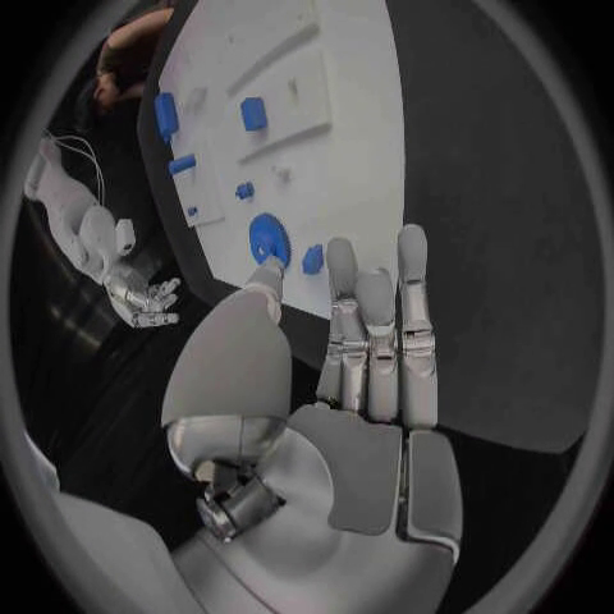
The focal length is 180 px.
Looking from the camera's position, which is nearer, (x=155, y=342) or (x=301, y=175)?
(x=301, y=175)

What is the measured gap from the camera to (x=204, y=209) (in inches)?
9.30

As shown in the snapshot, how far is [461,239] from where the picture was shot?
106 millimetres

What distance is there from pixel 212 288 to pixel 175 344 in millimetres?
682

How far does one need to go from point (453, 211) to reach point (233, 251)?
297mm

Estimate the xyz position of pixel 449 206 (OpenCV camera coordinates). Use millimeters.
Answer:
(106, -62, 101)

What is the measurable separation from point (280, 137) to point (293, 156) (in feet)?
0.066

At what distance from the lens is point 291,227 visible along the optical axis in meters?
0.188

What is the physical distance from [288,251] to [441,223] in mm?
159

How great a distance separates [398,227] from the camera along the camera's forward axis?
128mm

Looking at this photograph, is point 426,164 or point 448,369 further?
point 448,369

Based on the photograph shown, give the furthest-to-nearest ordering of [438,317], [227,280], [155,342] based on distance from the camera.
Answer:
1. [155,342]
2. [227,280]
3. [438,317]

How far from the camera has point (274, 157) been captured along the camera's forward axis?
149 mm

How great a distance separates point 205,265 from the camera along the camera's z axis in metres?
0.391

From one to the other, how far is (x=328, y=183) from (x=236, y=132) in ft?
0.379

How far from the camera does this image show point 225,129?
147 millimetres

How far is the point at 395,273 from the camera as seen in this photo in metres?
0.147

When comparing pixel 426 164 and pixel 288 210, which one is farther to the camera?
pixel 288 210

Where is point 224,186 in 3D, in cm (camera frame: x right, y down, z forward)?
(-11.7, -13.2, 20.0)

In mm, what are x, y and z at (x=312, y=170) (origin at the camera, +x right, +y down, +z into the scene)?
(2, -99, 140)

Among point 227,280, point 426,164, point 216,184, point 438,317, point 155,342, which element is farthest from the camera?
point 155,342

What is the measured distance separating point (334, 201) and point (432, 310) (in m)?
0.126

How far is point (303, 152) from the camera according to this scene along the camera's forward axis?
134 mm
